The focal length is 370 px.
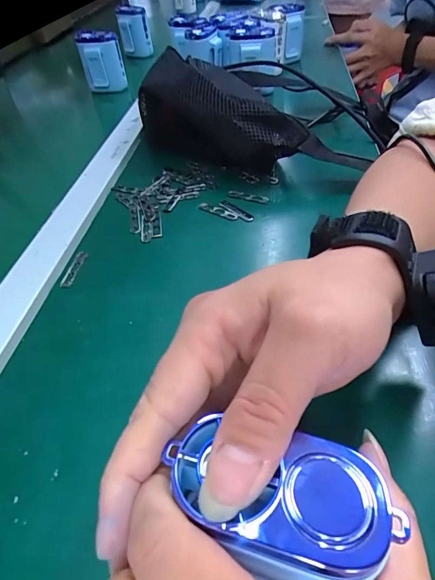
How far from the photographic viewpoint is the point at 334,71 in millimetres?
751

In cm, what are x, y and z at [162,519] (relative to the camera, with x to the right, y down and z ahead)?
(-1.6, 6.5, 10.4)

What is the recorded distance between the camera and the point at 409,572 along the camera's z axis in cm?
10.7

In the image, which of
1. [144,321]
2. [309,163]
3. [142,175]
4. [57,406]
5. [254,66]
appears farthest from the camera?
[254,66]

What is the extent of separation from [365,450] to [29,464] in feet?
0.582

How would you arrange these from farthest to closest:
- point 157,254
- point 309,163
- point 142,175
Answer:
point 142,175, point 309,163, point 157,254

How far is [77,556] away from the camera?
0.568 feet

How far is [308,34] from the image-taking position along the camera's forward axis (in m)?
0.671

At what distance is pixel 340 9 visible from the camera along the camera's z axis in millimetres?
1086

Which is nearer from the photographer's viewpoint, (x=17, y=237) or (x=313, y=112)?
(x=313, y=112)

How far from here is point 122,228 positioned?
1.168 ft

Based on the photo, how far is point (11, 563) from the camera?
0.567ft

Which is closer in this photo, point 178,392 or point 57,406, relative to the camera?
point 178,392

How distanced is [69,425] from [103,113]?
609mm

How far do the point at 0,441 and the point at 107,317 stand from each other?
104 mm

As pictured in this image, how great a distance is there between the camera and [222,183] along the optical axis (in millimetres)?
392

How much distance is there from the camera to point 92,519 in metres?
0.185

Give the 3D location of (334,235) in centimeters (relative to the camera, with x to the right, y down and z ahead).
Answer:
(5.6, -2.6, 17.4)

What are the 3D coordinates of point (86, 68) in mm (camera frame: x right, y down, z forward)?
(-223, -376, 620)

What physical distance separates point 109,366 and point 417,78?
2.828 feet

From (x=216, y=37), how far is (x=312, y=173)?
12.93 inches

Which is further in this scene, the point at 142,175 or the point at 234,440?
the point at 142,175

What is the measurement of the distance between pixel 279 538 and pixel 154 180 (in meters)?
0.371
